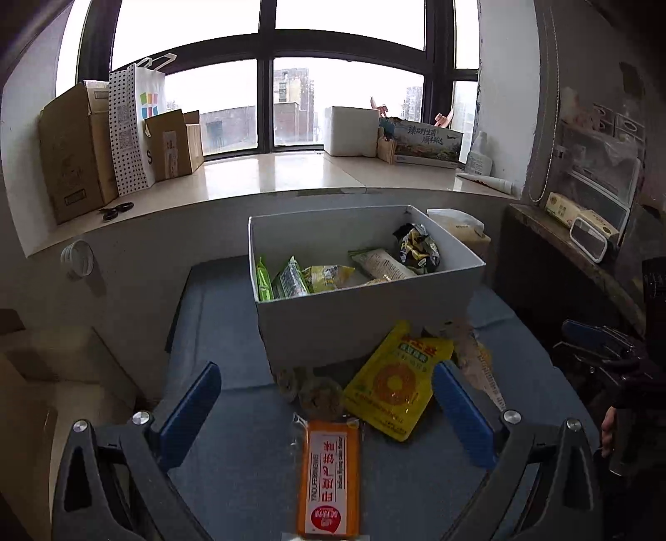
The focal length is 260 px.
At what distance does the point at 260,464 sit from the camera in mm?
207

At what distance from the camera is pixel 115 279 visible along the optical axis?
17.29 inches

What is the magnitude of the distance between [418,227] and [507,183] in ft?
1.71

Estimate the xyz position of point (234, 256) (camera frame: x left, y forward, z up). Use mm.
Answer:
(194, 507, 66)

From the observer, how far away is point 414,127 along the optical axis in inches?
27.27

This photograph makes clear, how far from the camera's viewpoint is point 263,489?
7.29 inches

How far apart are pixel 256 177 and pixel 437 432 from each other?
0.60m

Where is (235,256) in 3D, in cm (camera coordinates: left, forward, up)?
(19.3, 50.5, 6.7)

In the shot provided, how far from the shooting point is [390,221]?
44.4cm

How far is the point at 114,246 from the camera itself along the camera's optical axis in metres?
0.40

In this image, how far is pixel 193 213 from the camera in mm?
424

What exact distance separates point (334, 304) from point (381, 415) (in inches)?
4.96

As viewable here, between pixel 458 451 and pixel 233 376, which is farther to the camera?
pixel 233 376

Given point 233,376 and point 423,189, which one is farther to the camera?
point 423,189

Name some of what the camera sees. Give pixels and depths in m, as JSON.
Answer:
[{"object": "yellow-green packet", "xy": [329, 277], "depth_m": 0.344}, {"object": "pale pink wrapper", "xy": [479, 366], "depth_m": 0.260}, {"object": "yellow pouch", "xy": [396, 383], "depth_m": 0.253}, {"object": "long orange packet", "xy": [329, 475], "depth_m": 0.192}, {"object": "white box", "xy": [366, 325], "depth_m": 0.281}, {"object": "black-and-yellow bag", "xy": [416, 248], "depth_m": 0.388}]

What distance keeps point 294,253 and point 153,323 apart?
0.43 m

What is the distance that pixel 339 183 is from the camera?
0.50 meters
